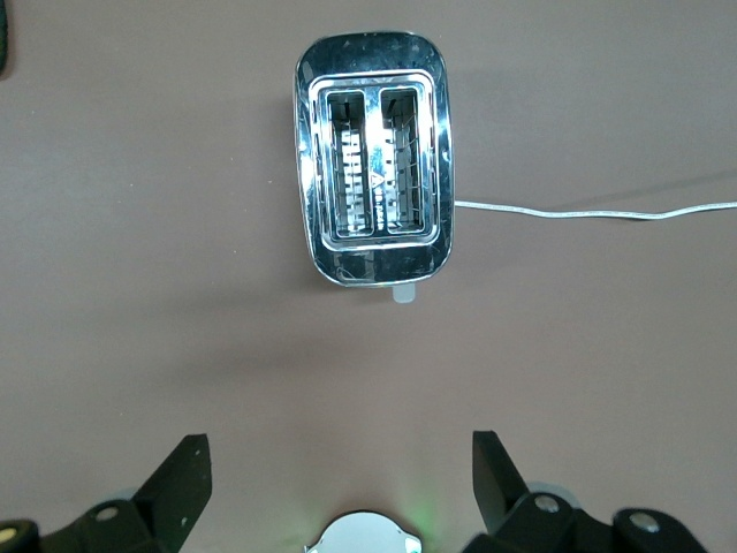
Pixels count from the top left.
Need to know how much deeper point (144, 30) is than the toaster at (375, 157). Measure in millimeters. Answer: About 137mm.
Which one is closer up, point (326, 177) or point (95, 78)? Answer: Point (326, 177).
What is the Euclidean distance between point (685, 462) and point (95, 78)? Measure in millimeters. Answer: About 1052mm.
How far off is point (500, 189) from whoever took this picture? Measure in millimeters. Answer: About 631mm.
What's the range from the camera to point (261, 476)? Measure in millimeters. Answer: About 698mm.
